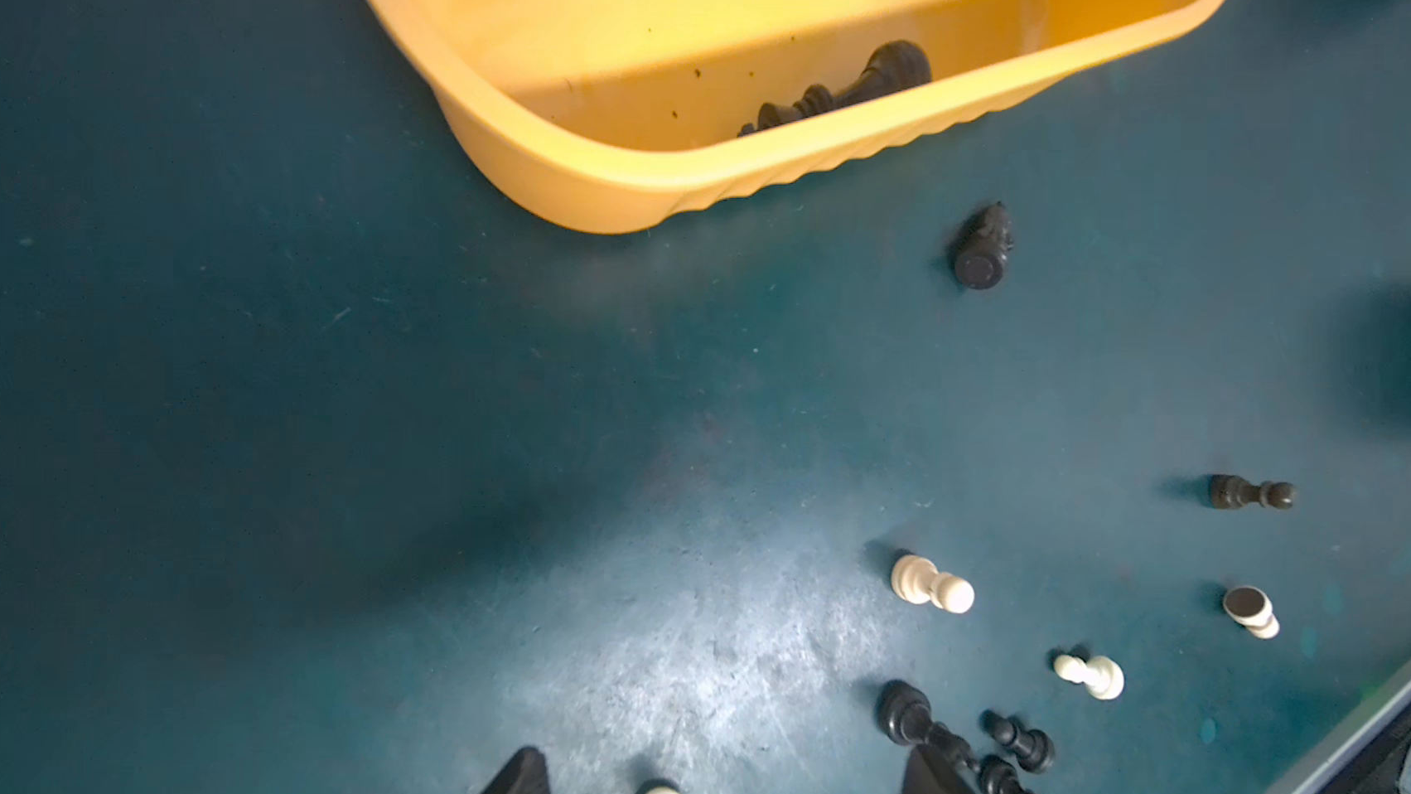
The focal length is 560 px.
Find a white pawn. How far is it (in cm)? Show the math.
Location: (920, 583)
Edges: (893, 568), (970, 606)
Apparent size = sqrt((970 - 893)^2 + (606 - 568)^2) = 86 px
Actual size ≈ 2.7 cm
Depth = focal length * actual size / apparent size = 560 * 2.7 / 86 = 17.6 cm
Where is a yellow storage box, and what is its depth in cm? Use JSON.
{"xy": [600, 96], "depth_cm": 15.8}
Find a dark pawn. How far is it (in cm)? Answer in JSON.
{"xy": [1235, 493], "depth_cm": 25.1}
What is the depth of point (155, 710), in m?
0.131
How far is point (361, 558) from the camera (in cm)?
14.4
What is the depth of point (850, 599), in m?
0.194
